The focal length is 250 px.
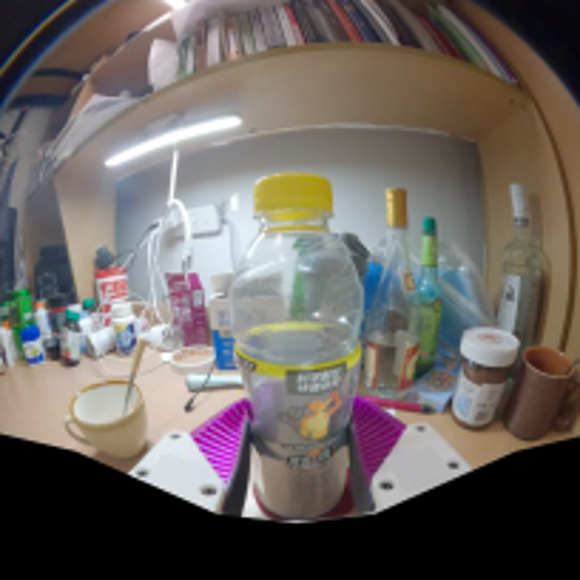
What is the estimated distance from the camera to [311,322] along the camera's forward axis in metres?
0.089

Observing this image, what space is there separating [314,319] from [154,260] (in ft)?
2.485

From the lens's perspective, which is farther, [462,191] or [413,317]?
[462,191]

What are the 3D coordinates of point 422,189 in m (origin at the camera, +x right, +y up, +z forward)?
(0.326, 0.254, 0.518)

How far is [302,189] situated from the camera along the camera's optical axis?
0.310ft

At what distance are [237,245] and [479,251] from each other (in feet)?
2.155

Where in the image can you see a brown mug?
(550, 390)

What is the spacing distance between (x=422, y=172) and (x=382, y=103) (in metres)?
0.263

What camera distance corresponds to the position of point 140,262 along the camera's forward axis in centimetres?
70.2

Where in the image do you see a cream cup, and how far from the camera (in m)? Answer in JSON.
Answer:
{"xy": [106, 416], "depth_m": 0.201}

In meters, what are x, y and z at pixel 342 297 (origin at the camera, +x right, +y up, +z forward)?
(0.020, -0.003, 0.093)

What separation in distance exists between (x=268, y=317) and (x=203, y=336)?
1.508 feet

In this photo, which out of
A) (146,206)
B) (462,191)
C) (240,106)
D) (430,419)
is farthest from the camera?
(146,206)

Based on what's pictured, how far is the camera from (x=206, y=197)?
646mm

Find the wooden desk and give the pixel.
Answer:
(35,430)

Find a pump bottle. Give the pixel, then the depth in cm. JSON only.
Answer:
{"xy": [186, 294], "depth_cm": 48.0}

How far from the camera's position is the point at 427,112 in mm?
302

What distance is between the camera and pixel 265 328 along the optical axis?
91 mm

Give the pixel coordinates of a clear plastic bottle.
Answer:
[294, 317]

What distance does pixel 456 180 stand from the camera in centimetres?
48.6

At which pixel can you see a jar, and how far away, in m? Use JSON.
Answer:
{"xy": [487, 376], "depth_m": 0.190}

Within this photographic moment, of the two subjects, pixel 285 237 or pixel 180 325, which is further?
pixel 180 325

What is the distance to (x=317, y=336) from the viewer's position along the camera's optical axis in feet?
0.293
